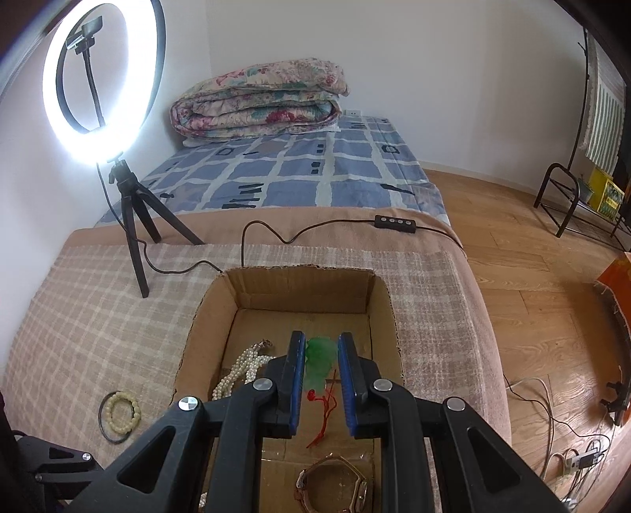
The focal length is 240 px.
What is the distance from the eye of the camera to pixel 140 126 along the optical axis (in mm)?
176

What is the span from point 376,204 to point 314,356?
402mm

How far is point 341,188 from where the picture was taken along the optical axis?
49.9cm

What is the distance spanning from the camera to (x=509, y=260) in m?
0.775

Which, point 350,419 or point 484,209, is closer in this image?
point 350,419

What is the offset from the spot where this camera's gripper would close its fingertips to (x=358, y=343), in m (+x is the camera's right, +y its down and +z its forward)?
(0.041, 0.034, 0.111)

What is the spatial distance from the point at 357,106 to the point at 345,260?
123.6 centimetres

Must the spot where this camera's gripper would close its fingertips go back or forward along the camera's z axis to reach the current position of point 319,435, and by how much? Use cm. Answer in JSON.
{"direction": "forward", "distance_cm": 5.1}

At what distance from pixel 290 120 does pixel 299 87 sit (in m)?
0.151

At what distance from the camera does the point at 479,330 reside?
251mm

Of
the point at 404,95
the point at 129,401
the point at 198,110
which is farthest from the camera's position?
the point at 404,95

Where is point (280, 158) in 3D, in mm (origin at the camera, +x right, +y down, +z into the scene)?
(-110, -345, 662)

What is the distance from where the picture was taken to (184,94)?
68.0 centimetres

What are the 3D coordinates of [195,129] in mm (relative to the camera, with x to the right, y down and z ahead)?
(-520, -618, 802)

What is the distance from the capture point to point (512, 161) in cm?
111.1

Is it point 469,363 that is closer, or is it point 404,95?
point 469,363

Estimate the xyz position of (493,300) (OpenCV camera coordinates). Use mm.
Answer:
(587, 85, 653)

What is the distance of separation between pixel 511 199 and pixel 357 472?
168.4 centimetres

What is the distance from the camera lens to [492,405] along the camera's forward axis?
18.0 centimetres

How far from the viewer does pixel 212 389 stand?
20.3cm

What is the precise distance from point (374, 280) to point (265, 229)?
0.735ft

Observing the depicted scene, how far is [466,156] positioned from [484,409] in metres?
1.572

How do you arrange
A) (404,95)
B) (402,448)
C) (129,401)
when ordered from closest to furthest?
(402,448) < (129,401) < (404,95)

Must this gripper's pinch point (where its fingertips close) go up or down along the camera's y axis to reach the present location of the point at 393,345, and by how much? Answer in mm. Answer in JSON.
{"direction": "down", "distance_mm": 20}

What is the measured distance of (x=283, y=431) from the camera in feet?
0.213

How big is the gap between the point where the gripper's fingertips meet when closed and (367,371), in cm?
4.4

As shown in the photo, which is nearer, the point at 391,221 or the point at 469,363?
the point at 469,363
